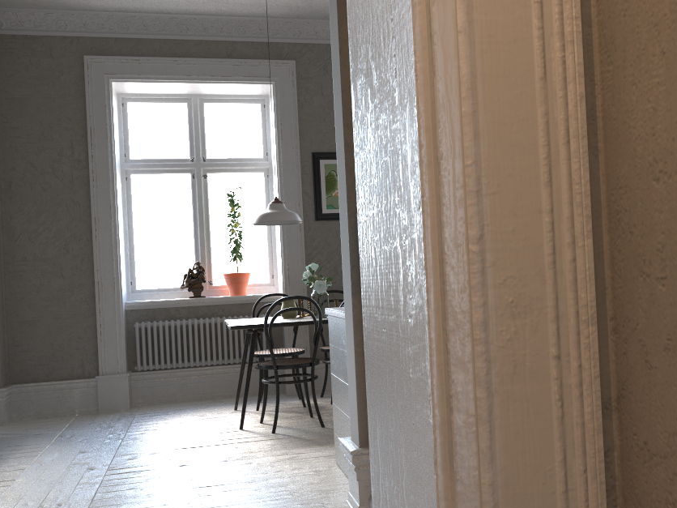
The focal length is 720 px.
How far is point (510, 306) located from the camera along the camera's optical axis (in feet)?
2.82

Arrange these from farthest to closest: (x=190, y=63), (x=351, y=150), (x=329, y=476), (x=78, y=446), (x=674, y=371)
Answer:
1. (x=190, y=63)
2. (x=78, y=446)
3. (x=329, y=476)
4. (x=351, y=150)
5. (x=674, y=371)

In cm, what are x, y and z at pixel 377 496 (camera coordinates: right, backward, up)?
(6, -117, -40)

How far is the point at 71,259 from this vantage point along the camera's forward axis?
608 centimetres

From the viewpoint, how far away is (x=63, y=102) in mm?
6124

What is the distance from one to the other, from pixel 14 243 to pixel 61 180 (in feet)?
2.09

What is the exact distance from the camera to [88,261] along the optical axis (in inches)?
240

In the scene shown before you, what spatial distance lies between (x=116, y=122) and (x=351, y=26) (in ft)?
18.2

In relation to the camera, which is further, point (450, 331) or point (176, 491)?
point (176, 491)

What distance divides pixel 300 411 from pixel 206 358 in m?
1.31

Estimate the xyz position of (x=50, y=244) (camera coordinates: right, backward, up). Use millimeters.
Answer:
(-2365, -6058, 77)

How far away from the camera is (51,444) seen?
4.92m

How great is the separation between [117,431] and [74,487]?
144 centimetres

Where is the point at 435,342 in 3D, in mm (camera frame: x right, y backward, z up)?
(118, -865, -107)

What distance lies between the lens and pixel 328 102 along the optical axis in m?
6.55

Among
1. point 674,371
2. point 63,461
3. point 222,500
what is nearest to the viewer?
point 674,371

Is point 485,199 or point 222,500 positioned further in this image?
point 222,500

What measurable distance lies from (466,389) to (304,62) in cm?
599

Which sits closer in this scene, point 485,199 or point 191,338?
point 485,199

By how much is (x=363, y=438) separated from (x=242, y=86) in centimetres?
423

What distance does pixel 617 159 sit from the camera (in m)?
0.89

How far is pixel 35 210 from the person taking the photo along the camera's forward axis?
19.8 feet

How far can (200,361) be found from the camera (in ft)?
20.9
